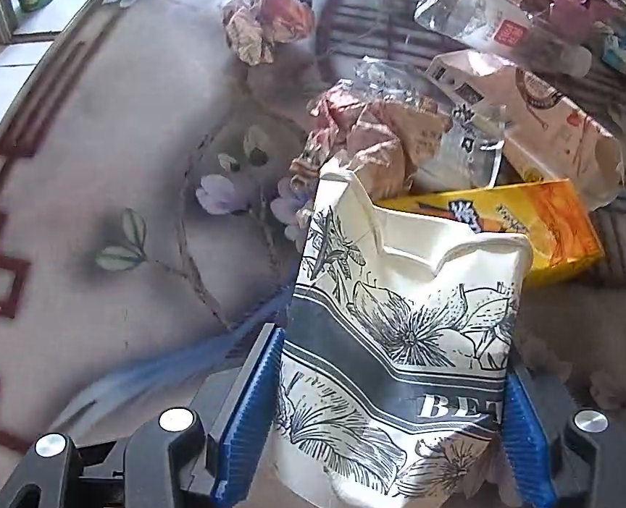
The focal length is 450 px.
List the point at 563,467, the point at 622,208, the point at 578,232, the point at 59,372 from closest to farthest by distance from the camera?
the point at 563,467
the point at 59,372
the point at 578,232
the point at 622,208

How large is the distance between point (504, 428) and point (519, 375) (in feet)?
0.044

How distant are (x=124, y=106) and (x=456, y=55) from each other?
0.841ft

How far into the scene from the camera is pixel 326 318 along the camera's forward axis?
0.107m

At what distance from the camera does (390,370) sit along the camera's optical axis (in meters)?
0.103

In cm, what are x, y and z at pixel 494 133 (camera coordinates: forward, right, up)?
(29.0, 12.8, 8.6)

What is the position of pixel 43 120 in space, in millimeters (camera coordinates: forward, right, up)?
(279, -206, 93)

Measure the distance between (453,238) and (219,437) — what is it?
7.5 centimetres

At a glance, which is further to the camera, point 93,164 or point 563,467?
point 93,164

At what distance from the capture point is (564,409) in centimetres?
7.7

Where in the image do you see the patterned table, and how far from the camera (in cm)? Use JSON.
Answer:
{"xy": [95, 245], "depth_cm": 24.2}

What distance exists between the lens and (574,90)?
352mm

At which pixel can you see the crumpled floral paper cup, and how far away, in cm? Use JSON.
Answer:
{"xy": [403, 361], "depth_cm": 10.3}

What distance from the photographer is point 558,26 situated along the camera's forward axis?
1.059ft

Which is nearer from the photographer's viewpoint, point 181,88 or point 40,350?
point 40,350

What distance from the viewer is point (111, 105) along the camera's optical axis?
289 millimetres

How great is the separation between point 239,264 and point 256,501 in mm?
126

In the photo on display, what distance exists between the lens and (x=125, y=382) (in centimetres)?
21.1

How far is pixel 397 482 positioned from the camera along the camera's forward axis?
0.091 meters
